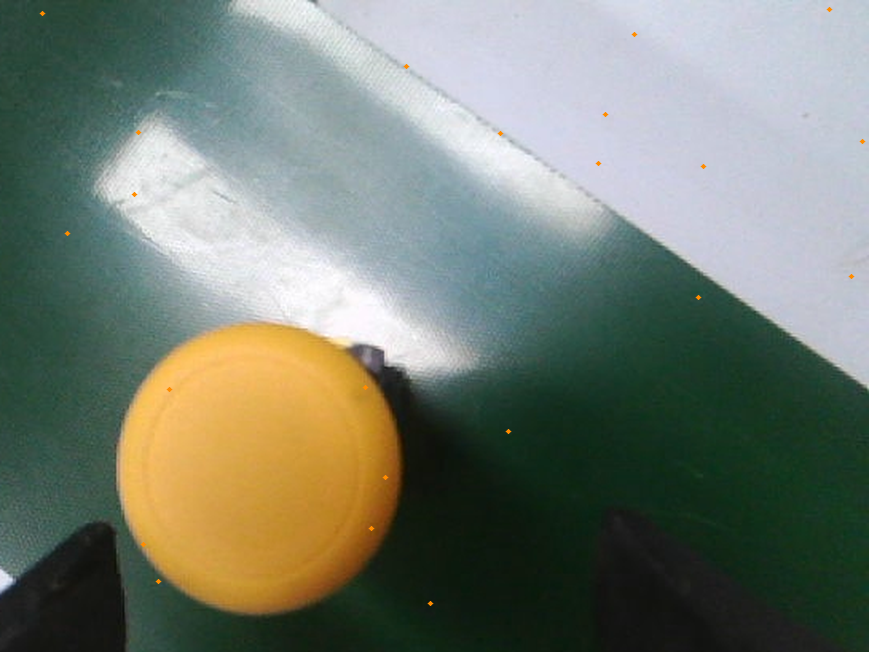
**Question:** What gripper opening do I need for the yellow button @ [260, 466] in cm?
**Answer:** approximately 4.0 cm

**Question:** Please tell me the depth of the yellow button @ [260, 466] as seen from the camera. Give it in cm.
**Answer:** approximately 10.5 cm

